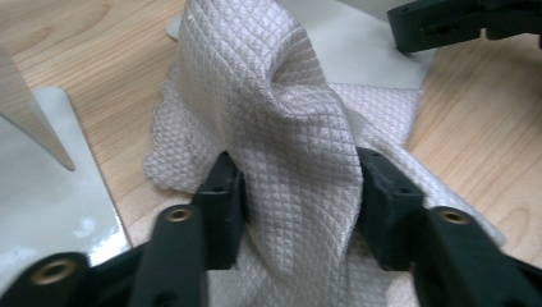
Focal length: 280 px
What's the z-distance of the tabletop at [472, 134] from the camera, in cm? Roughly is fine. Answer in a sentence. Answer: It's roughly 13 cm from the lens.
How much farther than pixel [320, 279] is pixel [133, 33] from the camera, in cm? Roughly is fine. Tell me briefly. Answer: About 8 cm further away.
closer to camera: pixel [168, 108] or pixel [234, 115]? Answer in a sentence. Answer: Pixel [234, 115] is in front.
